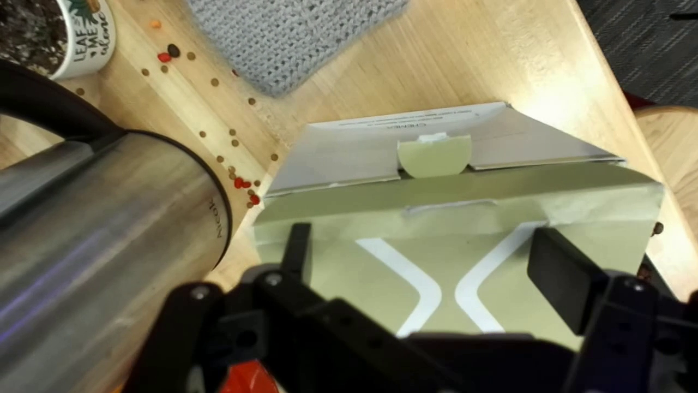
Prompt: camera to point 611,308 distance pls
Measure in inches. A rough figure will do. Digits only.
Response: 4

Prompt: Verify: point 455,222 has smaller depth from the camera than point 559,328. True or false?
Response: True

Prompt: How far back from the lens is point 92,307, in inches? A rough figure will do. Digits only.
Response: 8

Prompt: Camera-to-point 196,260 range, in inches? A rough figure will do. Digits only.
Response: 12

Prompt: How far away from the viewer does point 647,154 sit, in inches? A rough figure will do. Digits only.
Response: 13

Prompt: What depth does the camera see point 258,372 at, in inches? A rough figure will do. Digits only.
Response: 16

